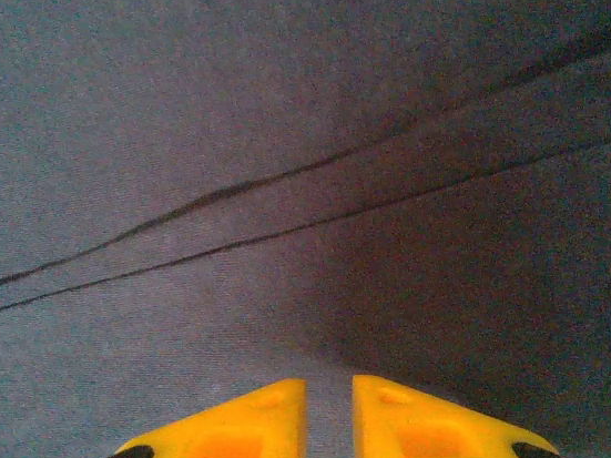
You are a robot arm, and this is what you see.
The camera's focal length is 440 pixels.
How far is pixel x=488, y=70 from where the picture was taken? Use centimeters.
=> Approx. 8.7 centimetres.
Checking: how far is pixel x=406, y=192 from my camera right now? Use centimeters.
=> Approx. 9.7 centimetres.
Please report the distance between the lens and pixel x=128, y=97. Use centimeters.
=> Approx. 12.3 centimetres.
